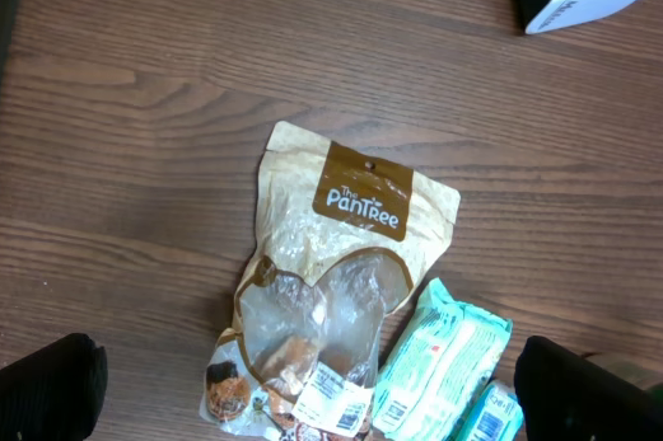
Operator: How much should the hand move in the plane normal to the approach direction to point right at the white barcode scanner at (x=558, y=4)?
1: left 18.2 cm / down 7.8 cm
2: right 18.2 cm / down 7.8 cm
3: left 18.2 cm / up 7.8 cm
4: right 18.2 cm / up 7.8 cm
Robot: 4
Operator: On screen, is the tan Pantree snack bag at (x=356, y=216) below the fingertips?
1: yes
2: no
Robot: 2
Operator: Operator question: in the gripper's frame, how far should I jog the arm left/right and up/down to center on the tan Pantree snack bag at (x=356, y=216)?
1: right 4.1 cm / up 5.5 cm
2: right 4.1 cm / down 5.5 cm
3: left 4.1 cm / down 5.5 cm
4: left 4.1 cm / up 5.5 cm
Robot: 2
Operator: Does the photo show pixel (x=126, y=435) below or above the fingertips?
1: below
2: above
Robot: 1
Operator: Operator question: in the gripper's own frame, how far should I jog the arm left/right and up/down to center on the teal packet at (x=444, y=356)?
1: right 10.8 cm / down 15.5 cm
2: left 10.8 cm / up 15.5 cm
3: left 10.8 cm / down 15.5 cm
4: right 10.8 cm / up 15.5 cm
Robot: 1
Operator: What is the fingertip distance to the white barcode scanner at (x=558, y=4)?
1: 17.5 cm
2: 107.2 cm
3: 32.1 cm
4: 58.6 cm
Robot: 3
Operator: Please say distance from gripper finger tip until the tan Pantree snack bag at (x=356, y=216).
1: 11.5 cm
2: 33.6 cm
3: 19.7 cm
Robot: 3
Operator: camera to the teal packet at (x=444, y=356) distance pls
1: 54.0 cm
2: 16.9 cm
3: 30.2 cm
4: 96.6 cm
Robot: 3
